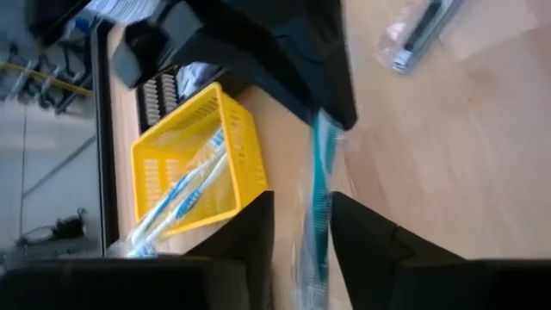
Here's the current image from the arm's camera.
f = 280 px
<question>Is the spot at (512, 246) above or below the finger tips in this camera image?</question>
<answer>below</answer>
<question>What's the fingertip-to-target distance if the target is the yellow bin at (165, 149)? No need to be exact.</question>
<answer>10 inches</answer>
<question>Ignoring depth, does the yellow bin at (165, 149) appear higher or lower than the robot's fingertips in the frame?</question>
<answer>higher</answer>
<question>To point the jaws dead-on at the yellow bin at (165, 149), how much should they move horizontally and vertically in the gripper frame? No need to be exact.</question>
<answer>left: 6 inches; down: 2 inches</answer>
